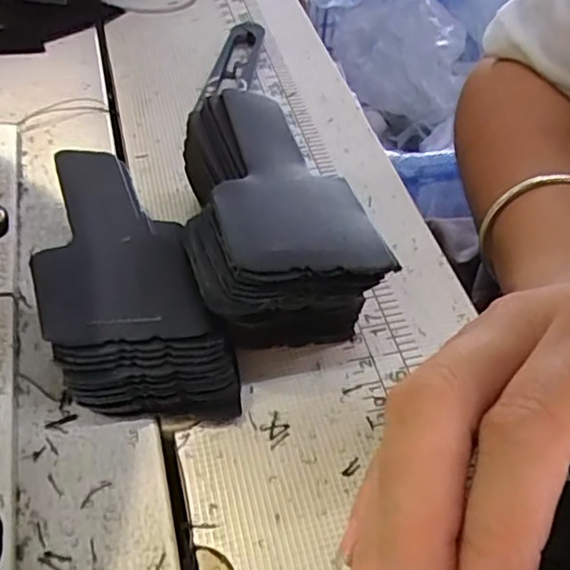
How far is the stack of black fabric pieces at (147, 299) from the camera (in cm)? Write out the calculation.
Edges: (62, 149), (174, 414)
Real size ~ 9.5 cm
Size in the image = sqrt((174 - 62)**2 + (414 - 149)**2) = 288 px
Focal length ~ 620 px
Depth = focal length * real size / size in the image = 620 * 9.5 / 288 = 20.5 cm
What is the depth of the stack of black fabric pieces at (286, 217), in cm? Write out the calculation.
Edges: (258, 93), (258, 348)
Real size ~ 8.9 cm
Size in the image = 348 - 93 = 255 px
Depth = focal length * real size / size in the image = 620 * 8.9 / 255 = 21.6 cm
